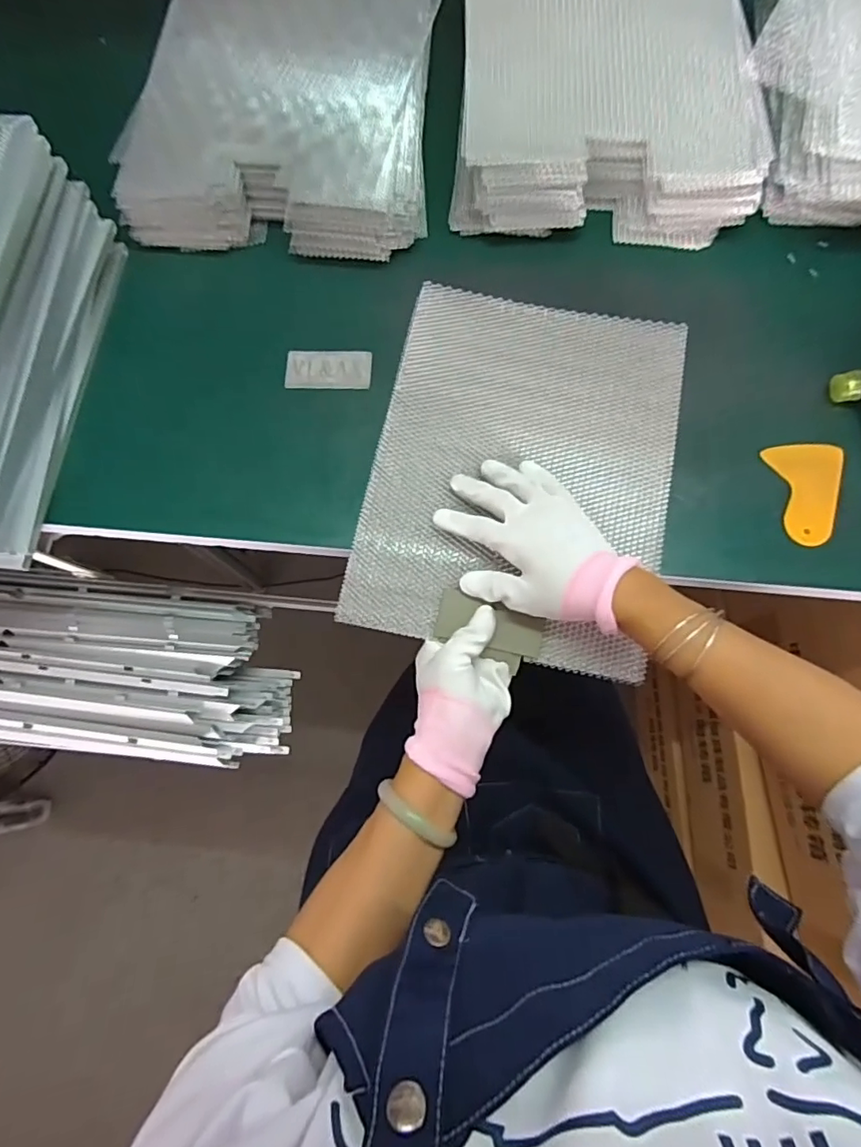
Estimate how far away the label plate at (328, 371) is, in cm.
50.5
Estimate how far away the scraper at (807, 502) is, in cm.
46.0
